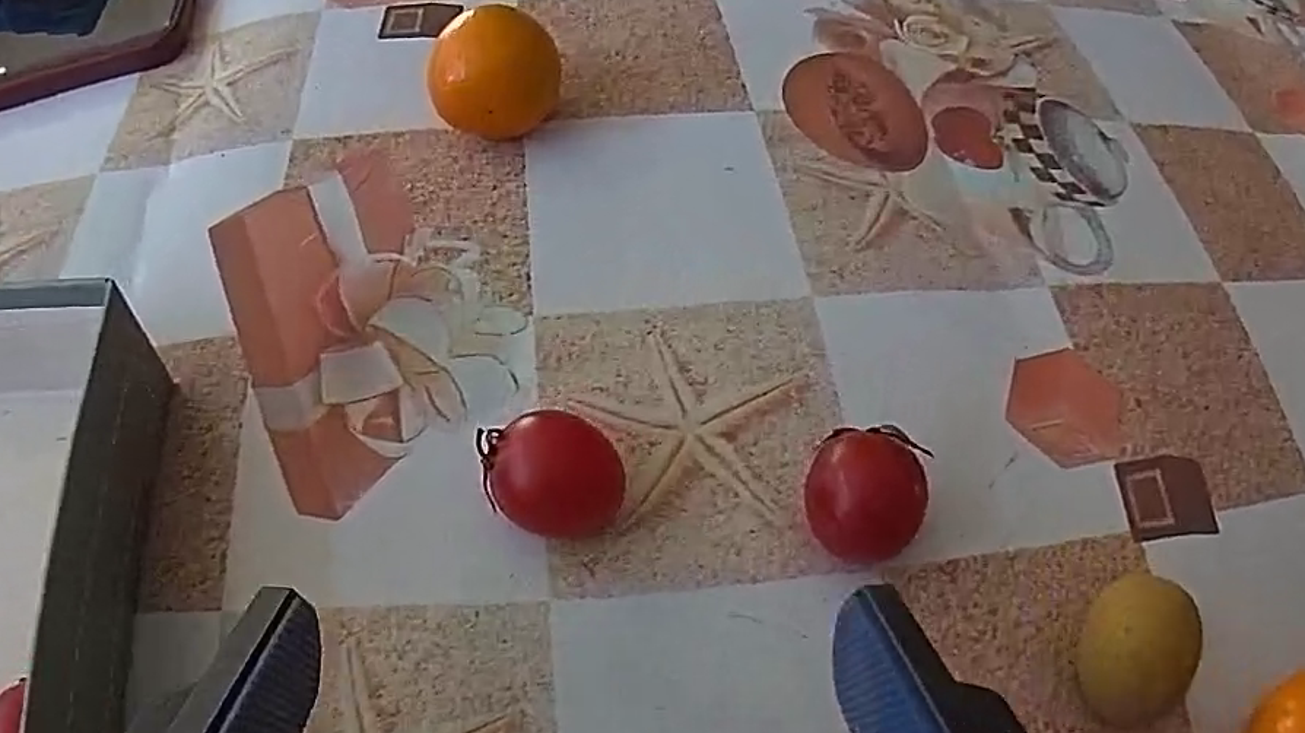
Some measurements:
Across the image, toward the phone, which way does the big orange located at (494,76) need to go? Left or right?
Left
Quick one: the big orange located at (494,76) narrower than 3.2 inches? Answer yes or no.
Yes
